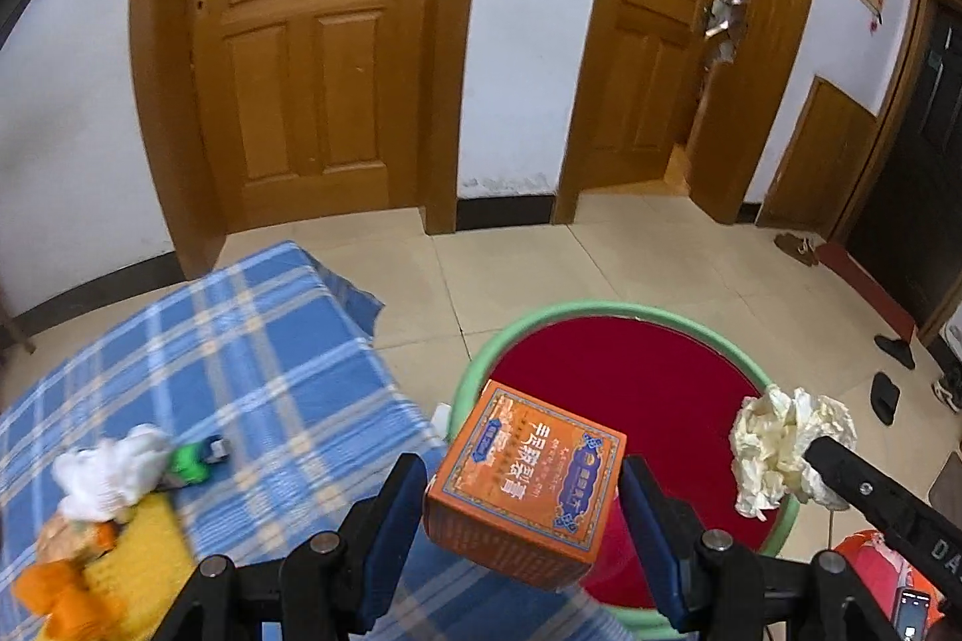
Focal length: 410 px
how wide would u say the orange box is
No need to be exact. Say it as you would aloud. forty-five millimetres
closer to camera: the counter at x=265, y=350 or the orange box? the orange box
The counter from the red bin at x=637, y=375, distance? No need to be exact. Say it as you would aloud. three hundred four millimetres
